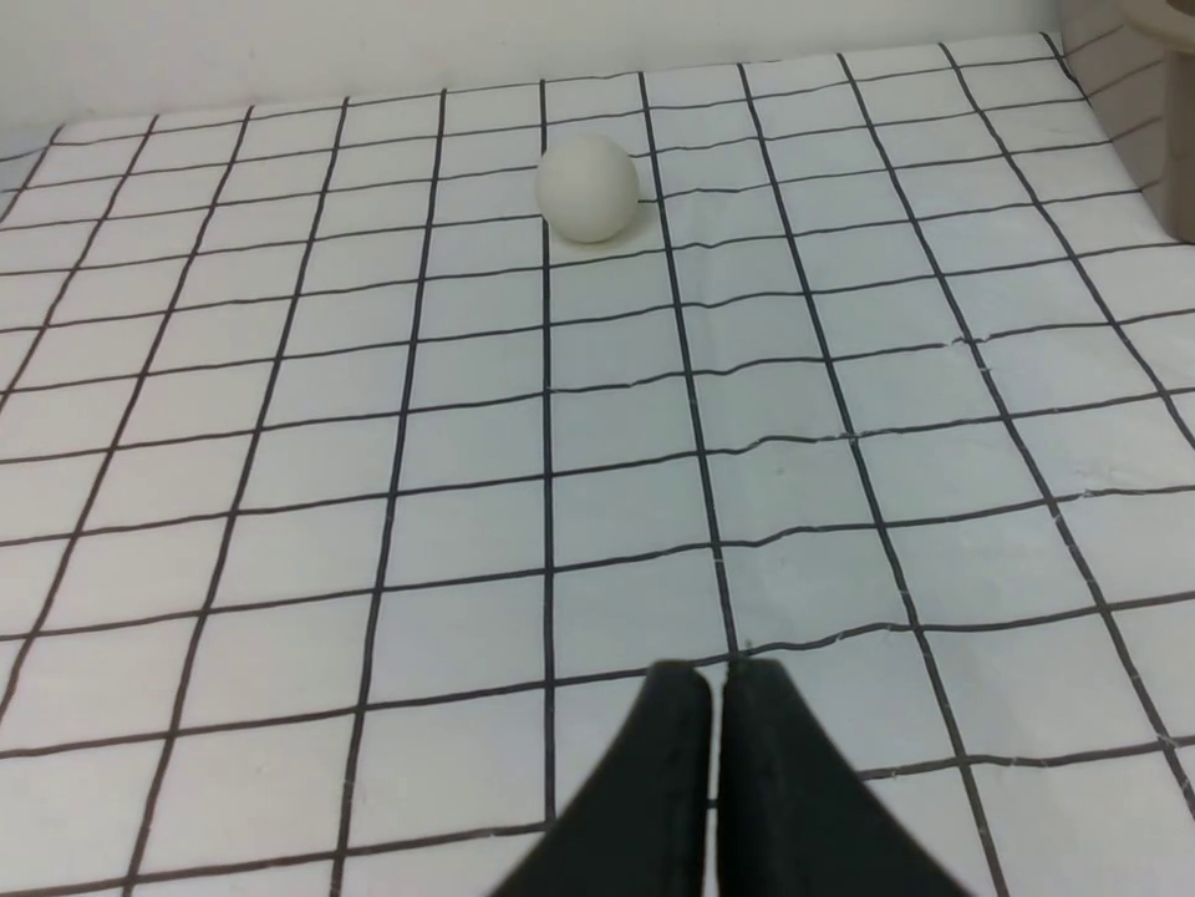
**Question:** will need to grip the ball, how wide is it
In cm, please.
**Answer:** The ball: about 3.9 cm.

**Question:** From the camera, how far is the ball (cm)?
**Answer:** 42.2 cm, roughly.

